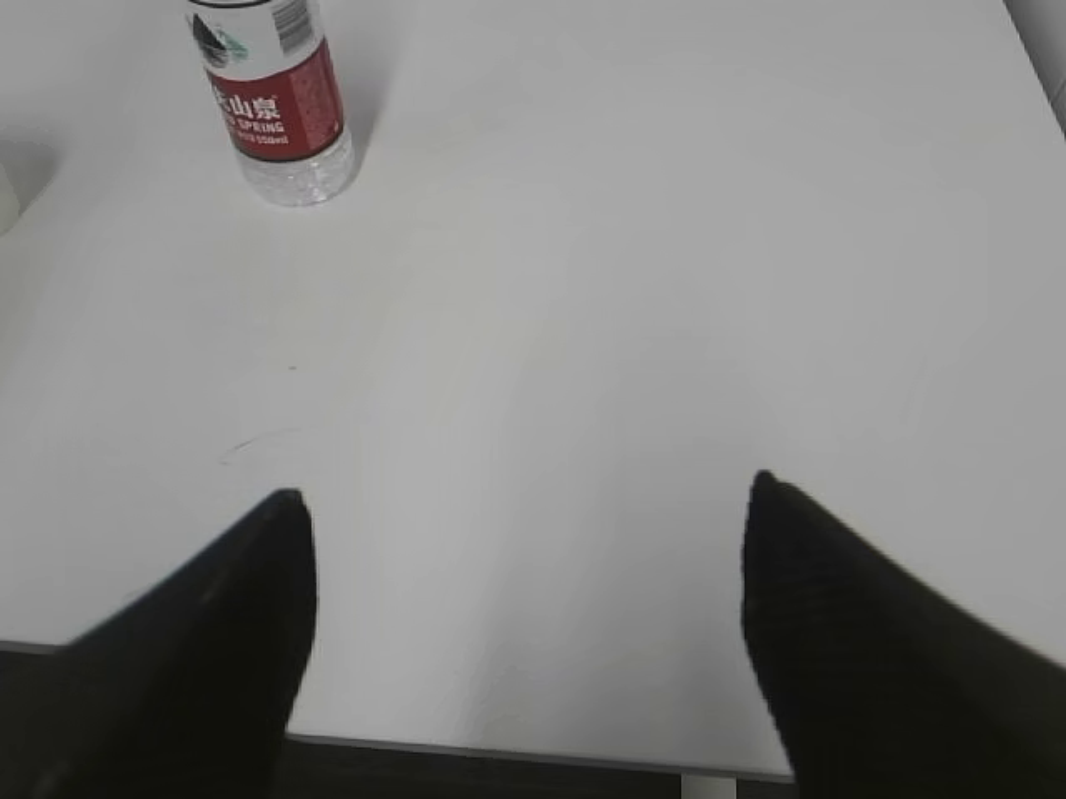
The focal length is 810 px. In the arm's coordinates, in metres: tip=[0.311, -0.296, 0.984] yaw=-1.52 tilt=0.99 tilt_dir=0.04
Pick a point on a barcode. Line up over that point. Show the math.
Barcode: at (293, 24)
Going straight down, the gripper lands at: (508, 749)
Offset right in the picture ≈ -0.101 m
Offset up in the picture ≈ 0.299 m
Picture right, in the arm's axes = (cos(yaw), sin(yaw)) = (cos(-1.52), sin(-1.52)) = (0.051, -0.999)
Picture up, in the arm's axes = (-sin(yaw), cos(yaw)) = (0.999, 0.051)
Move = offset right · picture right + offset up · picture up = -0.101 · (0.051, -0.999) + 0.299 · (0.999, 0.051) = (0.294, 0.116) m
Goal = tip + move = (0.311, -0.296) + (0.294, 0.116) = (0.605, -0.180) m
Length of the move = √(0.294² + 0.116²) = 0.316 m
Lined up already (within 0.02 m)? 0.316 ≥ 0.02, so no
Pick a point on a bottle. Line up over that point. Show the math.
Bottle: at (264, 49)
Going straight down, the gripper lands at: (508, 749)
Offset right in the picture ≈ -0.114 m
Offset up in the picture ≈ 0.289 m
Picture right, in the arm's axes = (cos(yaw), sin(yaw)) = (cos(-1.52), sin(-1.52)) = (0.051, -0.999)
Picture up, in the arm's axes = (-sin(yaw), cos(yaw)) = (0.999, 0.051)
Move = offset right · picture right + offset up · picture up = -0.114 · (0.051, -0.999) + 0.289 · (0.999, 0.051) = (0.283, 0.129) m
Goal = tip + move = (0.311, -0.296) + (0.283, 0.129) = (0.594, -0.167) m
Length of the move = √(0.283² + 0.129²) = 0.311 m
Lined up already (within 0.02 m)? 0.311 ≥ 0.02, so no
